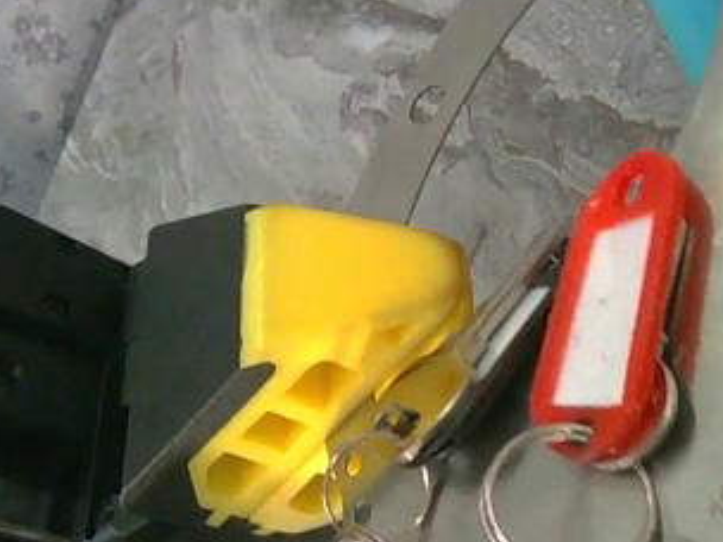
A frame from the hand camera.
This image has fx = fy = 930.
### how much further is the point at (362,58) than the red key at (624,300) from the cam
39.8 cm

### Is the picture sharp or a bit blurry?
A bit blurry and grainy

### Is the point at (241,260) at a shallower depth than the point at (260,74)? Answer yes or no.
yes

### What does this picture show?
It shows a close-up of a yellow and black gripper part next to a red key tag and metal rings on a grey surface.

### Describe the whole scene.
A yellow plastic piece with square hollows, attached to a dark part, reaches in from the left over a grey, marbled surface. To the right are a red tag with a blank white label and metal rings, with another dark tag-like item beside it. A curved grey strip with a hole in it runs up toward the top, and there is a patch of blue in the upper right corner.

